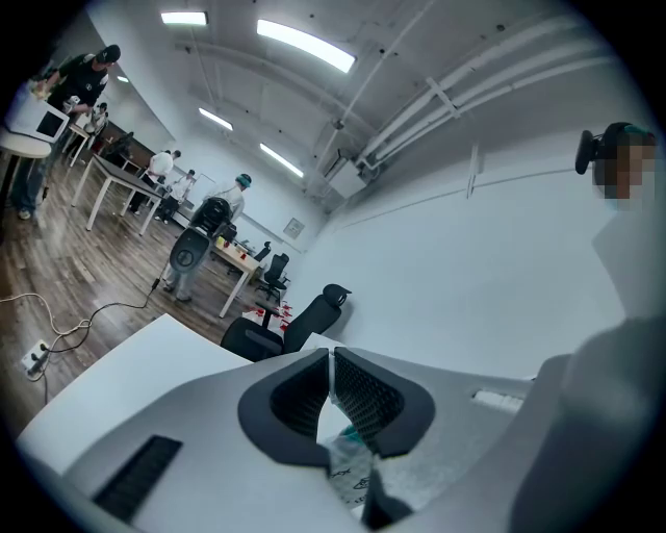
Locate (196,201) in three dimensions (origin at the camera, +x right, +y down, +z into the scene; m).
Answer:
(-4.123, -2.089, 3.768)

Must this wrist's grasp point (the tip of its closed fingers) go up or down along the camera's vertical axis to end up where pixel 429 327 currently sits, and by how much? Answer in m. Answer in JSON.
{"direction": "down", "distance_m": 0.223}

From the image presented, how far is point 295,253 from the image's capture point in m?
5.101

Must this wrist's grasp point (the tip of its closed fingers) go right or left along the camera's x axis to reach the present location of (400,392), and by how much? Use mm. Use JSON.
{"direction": "right", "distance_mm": 24}

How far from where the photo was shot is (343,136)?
2475 millimetres

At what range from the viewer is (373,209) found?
2.201m

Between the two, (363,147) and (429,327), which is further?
(363,147)

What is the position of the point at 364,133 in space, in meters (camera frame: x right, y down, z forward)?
(0.585, -2.320, 2.181)

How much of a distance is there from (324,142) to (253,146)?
2724 mm

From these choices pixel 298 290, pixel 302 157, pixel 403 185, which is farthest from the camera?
pixel 302 157

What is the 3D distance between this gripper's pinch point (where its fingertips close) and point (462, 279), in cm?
81.9

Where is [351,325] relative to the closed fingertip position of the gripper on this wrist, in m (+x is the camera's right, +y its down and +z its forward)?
(0.149, 0.372, 1.043)

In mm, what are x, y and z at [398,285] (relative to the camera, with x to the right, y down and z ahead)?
(448, 110, 997)

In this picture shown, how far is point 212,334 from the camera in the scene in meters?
1.424

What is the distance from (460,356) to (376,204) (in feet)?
7.161

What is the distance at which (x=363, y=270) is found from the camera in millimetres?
1474

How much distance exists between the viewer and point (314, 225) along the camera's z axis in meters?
5.177

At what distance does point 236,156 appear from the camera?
4027 mm

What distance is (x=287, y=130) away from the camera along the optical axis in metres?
2.987

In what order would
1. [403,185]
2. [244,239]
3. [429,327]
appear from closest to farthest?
1. [429,327]
2. [403,185]
3. [244,239]

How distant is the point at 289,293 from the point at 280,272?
2.636 feet

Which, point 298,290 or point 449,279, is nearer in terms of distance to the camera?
point 449,279

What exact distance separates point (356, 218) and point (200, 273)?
3.068 m

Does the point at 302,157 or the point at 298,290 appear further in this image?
the point at 302,157

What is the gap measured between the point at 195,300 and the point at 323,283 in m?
1.787

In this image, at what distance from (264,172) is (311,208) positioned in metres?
1.963

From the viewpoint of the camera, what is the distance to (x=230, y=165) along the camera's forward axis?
401.4 centimetres
